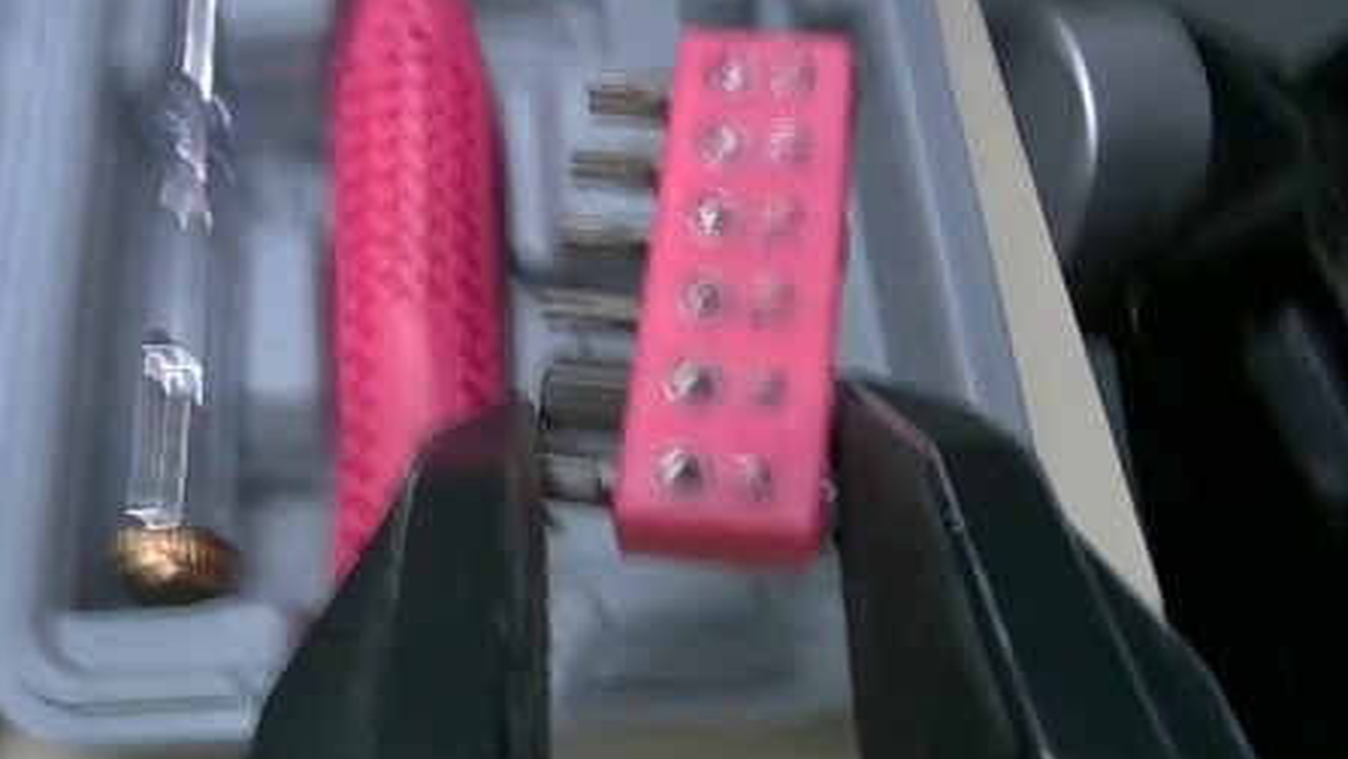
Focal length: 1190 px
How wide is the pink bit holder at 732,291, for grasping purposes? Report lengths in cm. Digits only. 1.6
